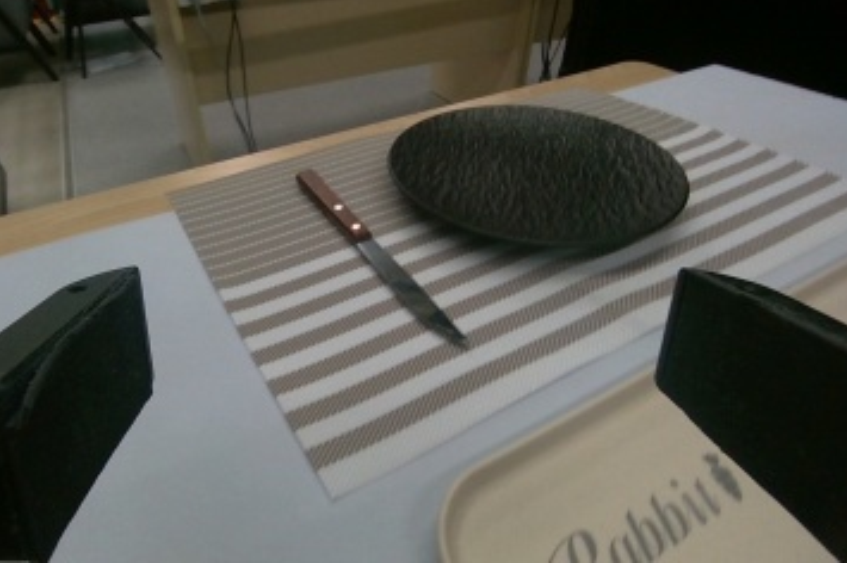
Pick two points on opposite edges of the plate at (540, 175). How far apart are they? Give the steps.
Real size ≈ 20.3 cm
Opposite edges: (389, 159), (687, 193)
Size in pixels = √((687 - 389)² + (193 - 159)²) = 300 px
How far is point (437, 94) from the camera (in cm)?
234.3
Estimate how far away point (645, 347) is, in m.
0.268
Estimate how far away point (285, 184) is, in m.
0.413
